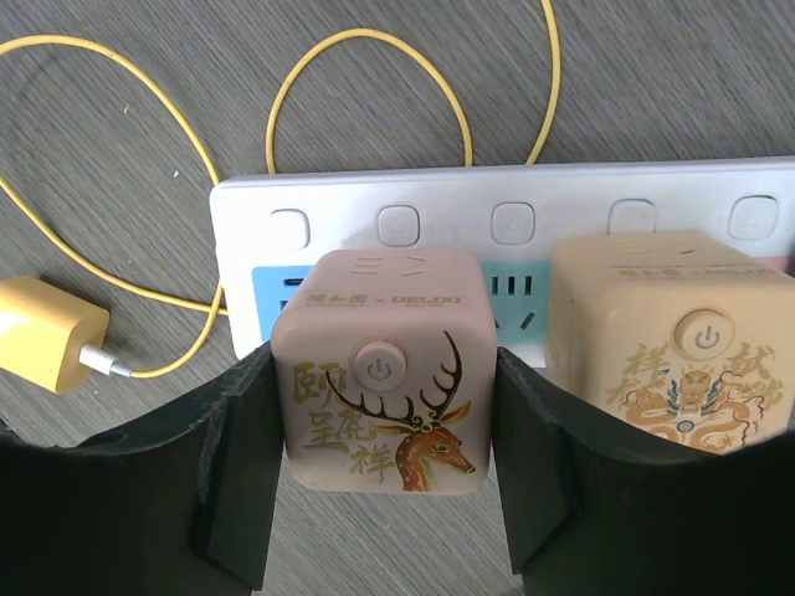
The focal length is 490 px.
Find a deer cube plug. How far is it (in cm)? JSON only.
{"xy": [385, 335], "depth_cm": 11.9}
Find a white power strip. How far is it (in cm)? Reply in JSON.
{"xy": [506, 214], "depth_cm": 17.6}
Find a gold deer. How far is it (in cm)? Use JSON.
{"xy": [429, 441], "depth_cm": 12.7}
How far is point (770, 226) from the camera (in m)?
0.171
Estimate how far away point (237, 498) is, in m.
0.097
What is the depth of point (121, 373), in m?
0.233
